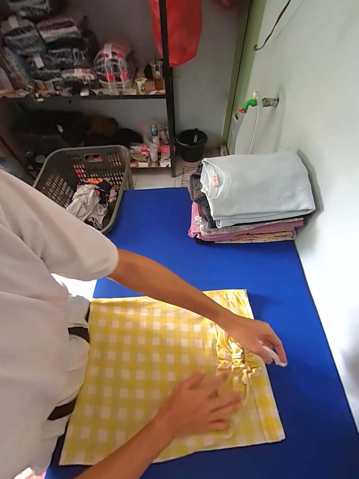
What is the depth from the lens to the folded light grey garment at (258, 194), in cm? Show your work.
Opposite edges: (201, 192), (308, 175)
Actual span across the view ≈ 33.2 cm
Span in the image = √((308 - 201)² + (192 - 175)²) = 108 px
Focal length ≈ 200 px
Distance = focal length · actual span / span in the image = 200 · 33.2 / 108 = 61.5 cm
